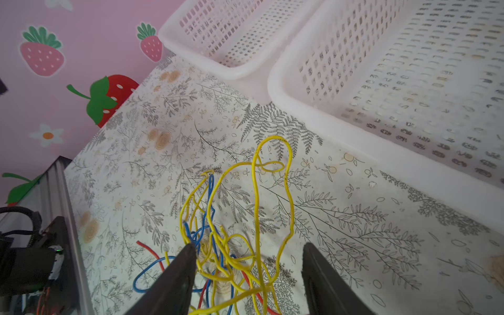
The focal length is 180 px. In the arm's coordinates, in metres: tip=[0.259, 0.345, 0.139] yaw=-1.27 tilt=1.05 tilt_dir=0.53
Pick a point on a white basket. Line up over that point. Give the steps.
White basket: pixel (387, 73)
Where the gripper would land: (288, 259)
Error right in the picture ≈ 0.156 m
Error up in the picture ≈ 0.195 m
Picture right, in the arm's axes = (cos(yaw), sin(yaw)) = (cos(-1.27), sin(-1.27)) = (0.296, -0.955)
Picture up, in the arm's axes = (-sin(yaw), cos(yaw)) = (0.955, 0.296)
Move = error right * picture right + error up * picture up = 0.156 * (0.296, -0.955) + 0.195 * (0.955, 0.296) = (0.232, -0.091) m
New position = tip + move = (0.259, 0.345) + (0.232, -0.091) = (0.491, 0.254) m
Distance to move = sqrt(0.232^2 + (-0.091)^2) = 0.249 m
Lined up to begin with (within 0.02 m)? 0.249 >= 0.02, so no
